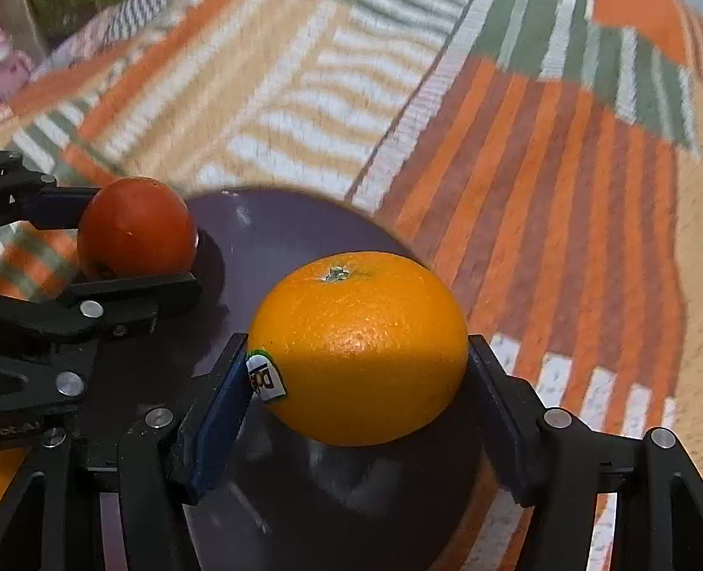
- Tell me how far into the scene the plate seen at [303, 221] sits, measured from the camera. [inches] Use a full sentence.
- The range from the camera to the plate seen at [303, 221] is 6.5 in.
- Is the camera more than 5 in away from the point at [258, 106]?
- yes
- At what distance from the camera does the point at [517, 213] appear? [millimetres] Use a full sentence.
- In camera coordinates, the point at [517, 213] has a depth of 175 mm.
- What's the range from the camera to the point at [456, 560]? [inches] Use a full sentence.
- Seen from the camera, the point at [456, 560] lies at a depth of 4.3 in.
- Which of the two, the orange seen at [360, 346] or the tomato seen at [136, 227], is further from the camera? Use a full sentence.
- Out of the orange seen at [360, 346] and the tomato seen at [136, 227], the one further from the camera is the tomato.
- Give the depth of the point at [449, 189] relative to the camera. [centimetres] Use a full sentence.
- The estimated depth of the point at [449, 189] from the camera is 18.1 cm.
